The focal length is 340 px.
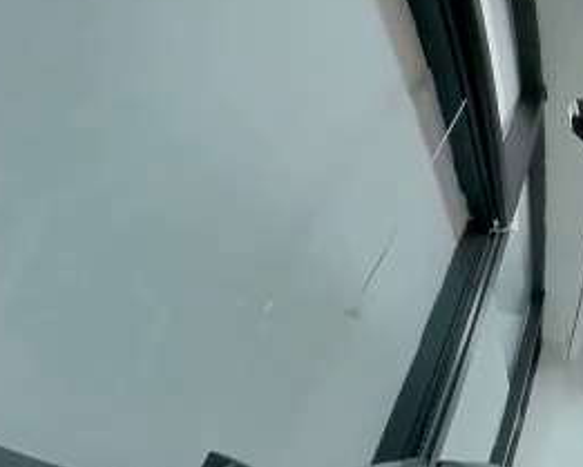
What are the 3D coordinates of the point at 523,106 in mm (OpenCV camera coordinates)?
(915, -599, 1195)

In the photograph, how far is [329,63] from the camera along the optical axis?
437 mm

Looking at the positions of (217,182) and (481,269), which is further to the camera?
(481,269)

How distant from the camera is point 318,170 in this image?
17.58 inches

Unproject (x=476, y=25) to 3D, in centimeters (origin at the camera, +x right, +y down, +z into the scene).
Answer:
(26.2, -35.5, 46.8)

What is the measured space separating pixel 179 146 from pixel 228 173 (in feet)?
0.18

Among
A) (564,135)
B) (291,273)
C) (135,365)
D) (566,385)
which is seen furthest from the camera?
(566,385)

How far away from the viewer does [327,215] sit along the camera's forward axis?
0.47 metres

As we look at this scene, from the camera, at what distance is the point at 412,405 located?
0.62m

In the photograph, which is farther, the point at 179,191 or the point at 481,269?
the point at 481,269

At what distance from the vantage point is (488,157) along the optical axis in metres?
0.64

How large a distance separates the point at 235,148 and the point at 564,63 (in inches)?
61.48

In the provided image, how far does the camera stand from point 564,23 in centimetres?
101.3

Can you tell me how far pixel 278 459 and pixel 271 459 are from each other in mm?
12

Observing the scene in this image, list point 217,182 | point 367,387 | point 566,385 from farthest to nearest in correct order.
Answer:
point 566,385 > point 367,387 > point 217,182

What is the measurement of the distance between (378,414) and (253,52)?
0.62 m

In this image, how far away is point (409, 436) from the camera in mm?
584

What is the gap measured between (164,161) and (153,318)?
133 millimetres

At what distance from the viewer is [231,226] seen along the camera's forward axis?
1.205 feet

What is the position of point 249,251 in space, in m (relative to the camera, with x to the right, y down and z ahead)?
(-0.046, 0.019, 0.384)

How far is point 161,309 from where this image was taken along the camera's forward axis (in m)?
0.32

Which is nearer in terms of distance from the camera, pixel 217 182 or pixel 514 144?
pixel 217 182

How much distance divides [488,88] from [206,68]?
478mm
